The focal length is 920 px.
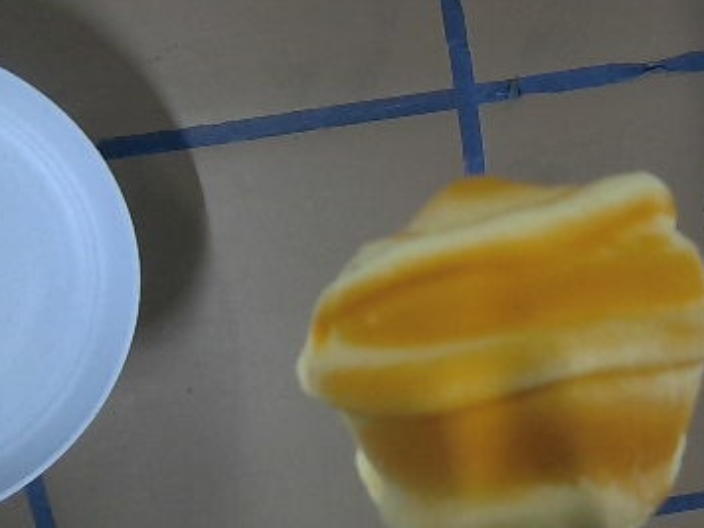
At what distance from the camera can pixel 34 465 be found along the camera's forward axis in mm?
453

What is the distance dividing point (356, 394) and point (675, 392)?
0.146 ft

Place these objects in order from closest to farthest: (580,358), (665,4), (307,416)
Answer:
(580,358) < (665,4) < (307,416)

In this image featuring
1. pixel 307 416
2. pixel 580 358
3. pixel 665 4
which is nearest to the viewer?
pixel 580 358

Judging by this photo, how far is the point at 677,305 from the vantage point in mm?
124

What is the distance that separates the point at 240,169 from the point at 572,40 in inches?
6.77

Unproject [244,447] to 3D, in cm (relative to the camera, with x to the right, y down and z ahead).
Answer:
(-5.6, 9.6, 49.4)

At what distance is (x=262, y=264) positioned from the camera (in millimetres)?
465

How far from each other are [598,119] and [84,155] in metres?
0.246

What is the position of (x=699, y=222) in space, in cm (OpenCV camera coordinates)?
(17.7, -2.1, 45.4)

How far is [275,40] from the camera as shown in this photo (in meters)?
0.434

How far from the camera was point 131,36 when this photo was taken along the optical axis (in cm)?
43.5

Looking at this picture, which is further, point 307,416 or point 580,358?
point 307,416

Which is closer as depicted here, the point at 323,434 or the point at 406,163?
the point at 406,163

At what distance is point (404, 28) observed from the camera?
1.413ft

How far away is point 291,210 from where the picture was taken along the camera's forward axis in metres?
0.457

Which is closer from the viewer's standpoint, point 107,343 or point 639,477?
point 639,477

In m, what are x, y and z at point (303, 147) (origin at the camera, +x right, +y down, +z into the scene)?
(-0.023, -0.056, 0.448)

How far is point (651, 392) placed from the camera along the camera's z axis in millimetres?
123

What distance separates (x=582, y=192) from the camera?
0.432 ft

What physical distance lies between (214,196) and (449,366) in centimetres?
34.5

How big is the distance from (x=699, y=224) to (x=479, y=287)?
36.6 cm

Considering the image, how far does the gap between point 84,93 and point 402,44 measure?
0.494 ft
